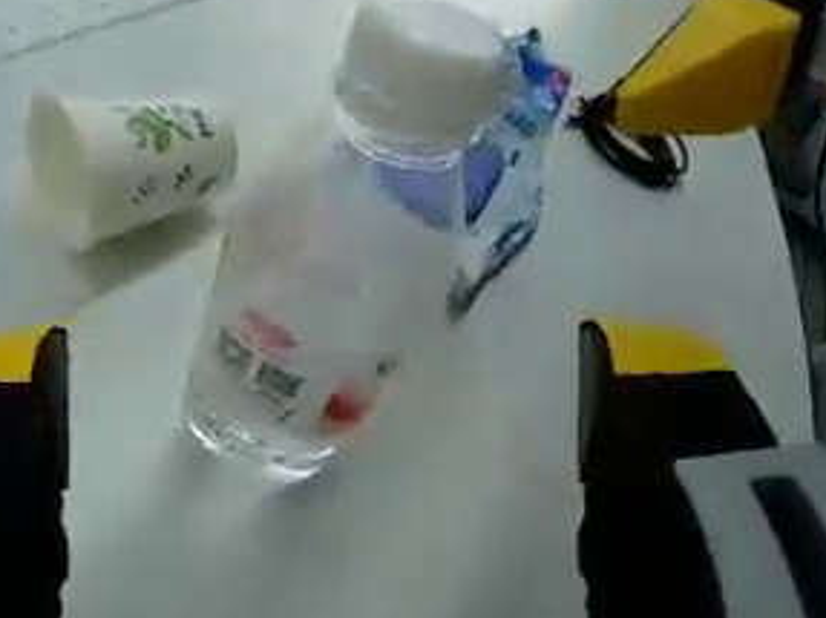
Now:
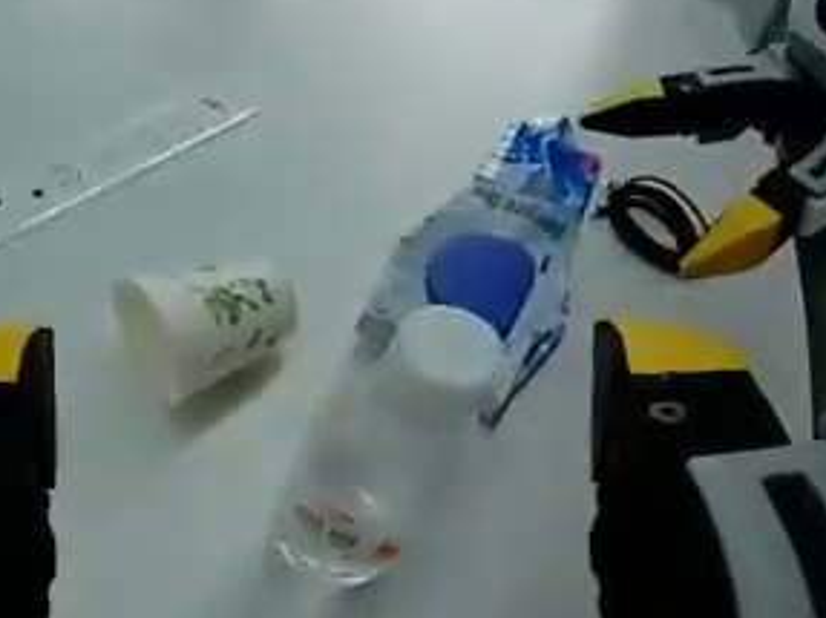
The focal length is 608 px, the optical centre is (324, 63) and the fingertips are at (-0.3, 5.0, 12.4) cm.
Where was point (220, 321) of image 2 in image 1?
[145, 144]
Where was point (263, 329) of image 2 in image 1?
[195, 166]
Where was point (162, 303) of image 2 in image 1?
[82, 124]
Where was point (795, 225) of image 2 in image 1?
[813, 43]
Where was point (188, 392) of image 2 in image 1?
[101, 234]
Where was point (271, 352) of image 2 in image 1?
[204, 202]
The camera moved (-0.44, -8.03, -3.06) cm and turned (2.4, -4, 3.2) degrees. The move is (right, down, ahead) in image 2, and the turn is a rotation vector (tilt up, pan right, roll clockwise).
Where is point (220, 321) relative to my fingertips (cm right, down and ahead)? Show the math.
Same point in image 1: (145, 144)
Lens distortion: too large to triangulate
Estimated depth ≈ 27.8 cm
Right of the camera ≈ -5.1 cm
Down from the camera ≈ 12.7 cm
Offset = (right, down, depth) - fingertips = (-5.1, 12.7, 27.8) - (-0.3, 5.0, 12.4) = (-4.8, 7.7, 15.4) cm
Between the fingers? no
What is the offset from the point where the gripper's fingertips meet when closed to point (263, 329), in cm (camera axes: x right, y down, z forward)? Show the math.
Same point in image 1: (195, 166)
Lens distortion: too large to triangulate
Estimated depth ≈ 29.5 cm
Right of the camera ≈ -3.2 cm
Down from the camera ≈ 13.9 cm
Offset = (right, down, depth) - fingertips = (-3.2, 13.9, 29.5) - (-0.3, 5.0, 12.4) = (-2.9, 8.9, 17.1) cm
Between the fingers? no
